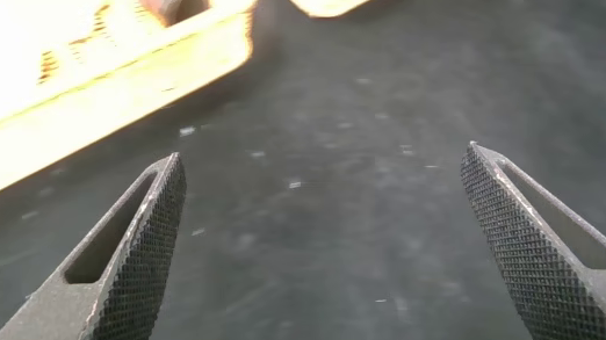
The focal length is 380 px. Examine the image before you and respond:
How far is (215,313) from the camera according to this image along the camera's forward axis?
0.234 meters

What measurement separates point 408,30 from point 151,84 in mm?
250

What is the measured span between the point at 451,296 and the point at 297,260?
11.3cm

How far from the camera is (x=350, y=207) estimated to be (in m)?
0.283

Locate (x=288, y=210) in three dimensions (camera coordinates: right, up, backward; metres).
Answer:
(-0.011, -0.030, -0.272)

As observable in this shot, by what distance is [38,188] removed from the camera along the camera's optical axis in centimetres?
24.4

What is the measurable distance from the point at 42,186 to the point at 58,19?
0.438ft

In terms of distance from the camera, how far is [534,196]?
3.73 inches

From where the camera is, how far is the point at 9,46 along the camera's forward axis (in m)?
0.245

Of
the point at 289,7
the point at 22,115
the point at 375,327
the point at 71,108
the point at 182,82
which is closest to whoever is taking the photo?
the point at 22,115

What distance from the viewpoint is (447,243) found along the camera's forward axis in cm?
28.6

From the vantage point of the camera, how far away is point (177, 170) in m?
0.113

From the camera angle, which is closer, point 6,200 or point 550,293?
point 550,293

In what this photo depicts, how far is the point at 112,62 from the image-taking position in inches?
8.70

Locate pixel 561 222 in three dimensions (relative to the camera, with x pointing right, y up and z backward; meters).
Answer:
(0.060, -0.012, -0.087)

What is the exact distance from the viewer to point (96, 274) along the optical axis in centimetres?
7.8

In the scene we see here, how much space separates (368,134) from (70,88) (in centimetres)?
21.5

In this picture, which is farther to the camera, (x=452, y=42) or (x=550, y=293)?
(x=452, y=42)

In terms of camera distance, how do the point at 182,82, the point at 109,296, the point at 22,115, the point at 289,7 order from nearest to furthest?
the point at 109,296 < the point at 22,115 < the point at 182,82 < the point at 289,7

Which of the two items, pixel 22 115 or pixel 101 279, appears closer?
pixel 101 279

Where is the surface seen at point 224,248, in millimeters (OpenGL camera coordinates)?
(-53, -53, -252)

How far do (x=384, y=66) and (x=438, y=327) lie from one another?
22.3 cm

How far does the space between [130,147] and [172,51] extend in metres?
0.076
